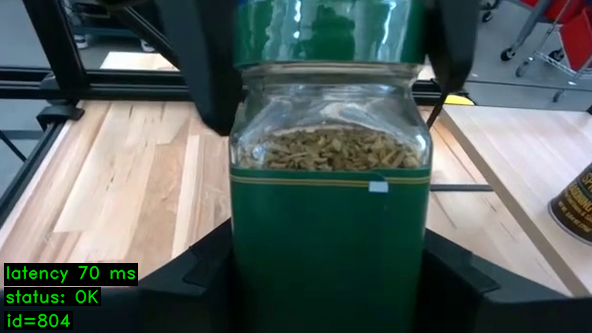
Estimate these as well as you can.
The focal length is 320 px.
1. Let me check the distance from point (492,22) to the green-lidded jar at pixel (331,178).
469.6 cm.
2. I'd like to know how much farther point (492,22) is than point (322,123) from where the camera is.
371.1 cm.
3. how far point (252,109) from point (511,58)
374.7 cm.
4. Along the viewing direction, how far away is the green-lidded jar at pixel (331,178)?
6.5 cm.
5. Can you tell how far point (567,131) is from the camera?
35.2 cm.
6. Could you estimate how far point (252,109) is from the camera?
7.2 cm.
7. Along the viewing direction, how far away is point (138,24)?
46.5 cm.
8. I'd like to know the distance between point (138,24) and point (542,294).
54.5 cm.
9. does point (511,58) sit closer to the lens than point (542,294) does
No.
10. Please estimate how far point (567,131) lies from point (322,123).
41.2 cm.
